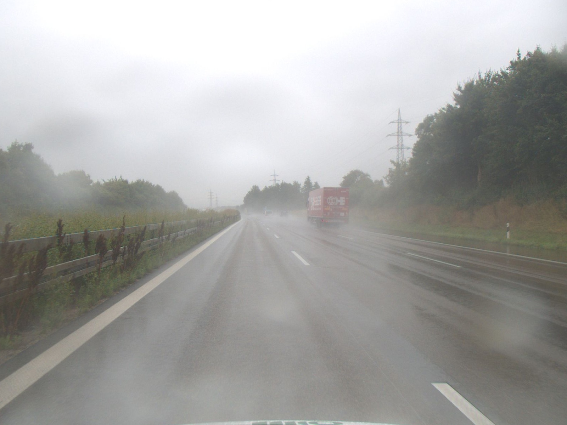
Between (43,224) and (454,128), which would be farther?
(454,128)

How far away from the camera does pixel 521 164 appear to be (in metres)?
42.8

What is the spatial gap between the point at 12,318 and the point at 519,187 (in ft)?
144

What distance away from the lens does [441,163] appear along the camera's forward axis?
60436 mm

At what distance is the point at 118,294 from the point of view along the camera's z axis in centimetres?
1041

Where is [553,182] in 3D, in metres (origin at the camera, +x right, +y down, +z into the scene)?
(18.40, -1.98, 39.49)

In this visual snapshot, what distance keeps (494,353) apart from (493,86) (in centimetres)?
4422

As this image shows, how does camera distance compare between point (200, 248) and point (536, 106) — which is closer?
point (200, 248)

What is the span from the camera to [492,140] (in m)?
51.4

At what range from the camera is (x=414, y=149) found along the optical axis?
6623cm

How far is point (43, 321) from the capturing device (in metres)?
7.99

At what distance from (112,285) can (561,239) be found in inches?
1048

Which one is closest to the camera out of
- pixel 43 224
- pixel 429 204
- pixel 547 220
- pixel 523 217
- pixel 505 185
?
pixel 43 224

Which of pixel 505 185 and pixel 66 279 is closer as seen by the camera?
pixel 66 279

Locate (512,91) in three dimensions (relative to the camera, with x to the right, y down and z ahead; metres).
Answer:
(16.86, -8.48, 42.55)

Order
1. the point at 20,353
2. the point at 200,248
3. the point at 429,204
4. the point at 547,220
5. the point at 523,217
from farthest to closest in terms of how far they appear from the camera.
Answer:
1. the point at 429,204
2. the point at 523,217
3. the point at 547,220
4. the point at 200,248
5. the point at 20,353

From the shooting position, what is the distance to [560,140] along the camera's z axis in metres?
35.3

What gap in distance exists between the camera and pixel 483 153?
5262 cm

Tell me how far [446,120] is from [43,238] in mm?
48915

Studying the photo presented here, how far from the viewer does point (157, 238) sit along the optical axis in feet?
62.6

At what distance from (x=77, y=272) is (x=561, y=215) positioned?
3172 cm

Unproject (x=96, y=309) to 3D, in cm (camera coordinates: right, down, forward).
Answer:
(-301, 148, 914)

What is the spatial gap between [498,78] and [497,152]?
5713 millimetres
